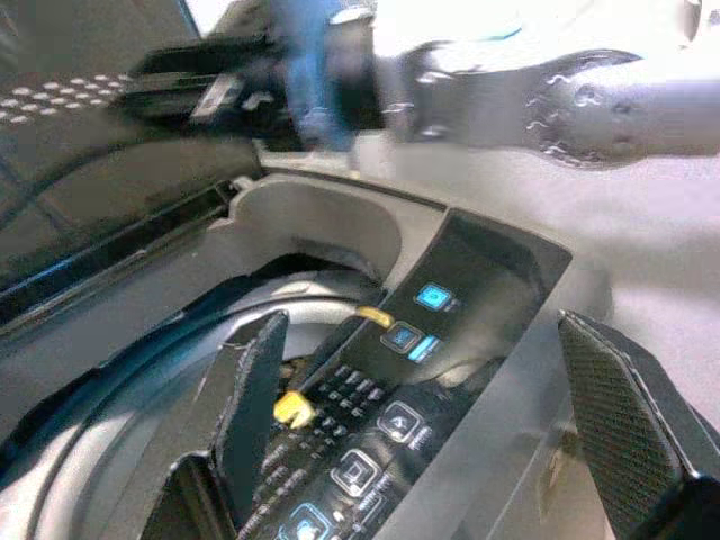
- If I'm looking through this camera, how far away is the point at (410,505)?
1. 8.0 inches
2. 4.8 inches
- 1.
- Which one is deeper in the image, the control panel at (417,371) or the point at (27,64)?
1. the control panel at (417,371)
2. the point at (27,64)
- 2.
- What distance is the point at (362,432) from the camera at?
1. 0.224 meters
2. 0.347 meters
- 1.
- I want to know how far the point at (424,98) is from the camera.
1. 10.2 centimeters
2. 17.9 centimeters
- 2.
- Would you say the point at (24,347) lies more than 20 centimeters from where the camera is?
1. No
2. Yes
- 2.
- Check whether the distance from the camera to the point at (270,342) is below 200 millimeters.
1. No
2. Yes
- 2.
